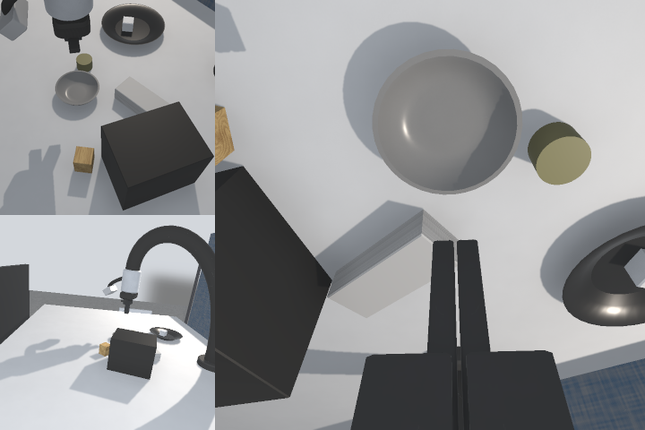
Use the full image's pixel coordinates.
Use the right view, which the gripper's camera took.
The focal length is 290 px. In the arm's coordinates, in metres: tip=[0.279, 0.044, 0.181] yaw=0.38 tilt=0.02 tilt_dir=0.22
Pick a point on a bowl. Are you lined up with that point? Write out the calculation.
Bowl: pixel (447, 122)
Where the gripper would land: (448, 124)
Offset right in the image ≈ 0.000 m
Offset up in the image ≈ 0.002 m
Image right, in the arm's axes = (cos(yaw), sin(yaw)) = (cos(0.38), sin(0.38)) = (0.929, 0.371)
Image up, in the arm's axes = (-sin(yaw), cos(yaw)) = (-0.371, 0.929)
Move = offset right * image right + offset up * image up = 0.000 * (0.929, 0.371) + 0.002 * (-0.371, 0.929) = (-0.001, 0.002) m
Target = tip + move = (0.279, 0.044) + (-0.001, 0.002) = (0.278, 0.046) m
Distance to move = sqrt((-0.001)^2 + 0.002^2) = 0.002 m
Lined up (within 0.02 m)? 0.002 < 0.02, so yes
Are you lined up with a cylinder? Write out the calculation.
Cylinder: pixel (558, 154)
Where the gripper would land: (448, 124)
Offset right in the image ≈ 0.065 m
Offset up in the image ≈ -0.013 m
Image right, in the arm's axes = (cos(yaw), sin(yaw)) = (cos(0.38), sin(0.38)) = (0.929, 0.371)
Image up, in the arm's axes = (-sin(yaw), cos(yaw)) = (-0.371, 0.929)
Move = offset right * image right + offset up * image up = 0.065 * (0.929, 0.371) + (-0.013) * (-0.371, 0.929) = (0.065, 0.012) m
Target = tip + move = (0.279, 0.044) + (0.065, 0.012) = (0.344, 0.056) m
Distance to move = sqrt(0.065^2 + 0.012^2) = 0.066 m
Lined up (within 0.02 m)? 0.066 >= 0.02, so no
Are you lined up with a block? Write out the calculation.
Block: pixel (390, 267)
Where the gripper would land: (448, 124)
Offset right in the image ≈ -0.048 m
Offset up in the image ≈ -0.098 m
Image right, in the arm's axes = (cos(yaw), sin(yaw)) = (cos(0.38), sin(0.38)) = (0.929, 0.371)
Image up, in the arm's axes = (-sin(yaw), cos(yaw)) = (-0.371, 0.929)
Move = offset right * image right + offset up * image up = -0.048 * (0.929, 0.371) + (-0.098) * (-0.371, 0.929) = (-0.008, -0.109) m
Target = tip + move = (0.279, 0.044) + (-0.008, -0.109) = (0.271, -0.065) m
Distance to move = sqrt((-0.008)^2 + (-0.109)^2) = 0.109 m
Lined up (within 0.02 m)? 0.109 >= 0.02, so no
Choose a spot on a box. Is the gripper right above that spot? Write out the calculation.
Box: pixel (233, 295)
Where the gripper would land: (448, 124)
Offset right in the image ≈ -0.129 m
Offset up in the image ≈ -0.069 m
Image right, in the arm's axes = (cos(yaw), sin(yaw)) = (cos(0.38), sin(0.38)) = (0.929, 0.371)
Image up, in the arm's axes = (-sin(yaw), cos(yaw)) = (-0.371, 0.929)
Move = offset right * image right + offset up * image up = -0.129 * (0.929, 0.371) + (-0.069) * (-0.371, 0.929) = (-0.094, -0.112) m
Target = tip + move = (0.279, 0.044) + (-0.094, -0.112) = (0.185, -0.068) m
Distance to move = sqrt((-0.094)^2 + (-0.112)^2) = 0.146 m
Lined up (within 0.02 m)? 0.146 >= 0.02, so no
